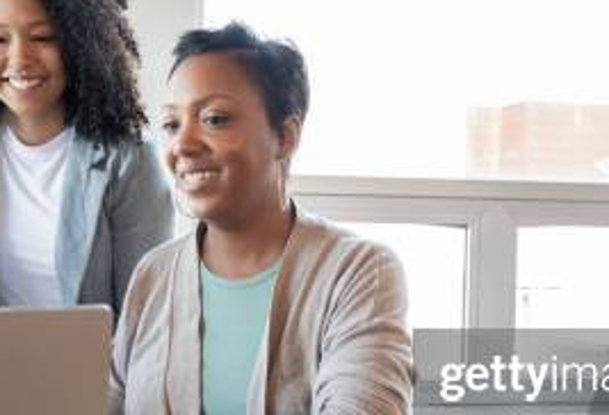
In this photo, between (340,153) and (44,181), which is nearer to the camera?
(44,181)

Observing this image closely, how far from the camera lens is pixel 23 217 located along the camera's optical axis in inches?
83.0

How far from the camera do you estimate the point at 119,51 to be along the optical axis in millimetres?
2241

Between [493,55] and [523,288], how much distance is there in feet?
2.47

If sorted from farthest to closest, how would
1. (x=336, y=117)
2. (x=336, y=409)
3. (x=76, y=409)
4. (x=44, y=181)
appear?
(x=336, y=117), (x=44, y=181), (x=336, y=409), (x=76, y=409)

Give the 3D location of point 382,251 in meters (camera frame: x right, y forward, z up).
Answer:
(0.13, 1.75, -0.08)

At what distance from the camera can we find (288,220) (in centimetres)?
183

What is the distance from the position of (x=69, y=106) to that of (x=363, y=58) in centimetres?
129

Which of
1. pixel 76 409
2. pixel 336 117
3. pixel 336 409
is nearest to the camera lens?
pixel 76 409

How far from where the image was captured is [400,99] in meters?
3.24

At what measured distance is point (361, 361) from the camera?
1603 millimetres

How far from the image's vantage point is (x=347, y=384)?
157cm

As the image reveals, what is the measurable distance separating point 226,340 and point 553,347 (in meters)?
1.96

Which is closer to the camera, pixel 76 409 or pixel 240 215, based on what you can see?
pixel 76 409

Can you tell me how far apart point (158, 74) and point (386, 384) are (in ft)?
5.20

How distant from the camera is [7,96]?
2.08m

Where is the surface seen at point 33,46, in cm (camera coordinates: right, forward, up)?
(-54, 208, 32)

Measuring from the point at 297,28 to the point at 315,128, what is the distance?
309 mm

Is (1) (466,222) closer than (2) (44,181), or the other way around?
(2) (44,181)

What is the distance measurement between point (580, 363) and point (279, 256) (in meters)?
1.99

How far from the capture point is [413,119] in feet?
10.7

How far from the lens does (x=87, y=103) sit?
212 centimetres

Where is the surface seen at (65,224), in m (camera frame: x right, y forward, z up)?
(-0.48, 2.05, -0.03)
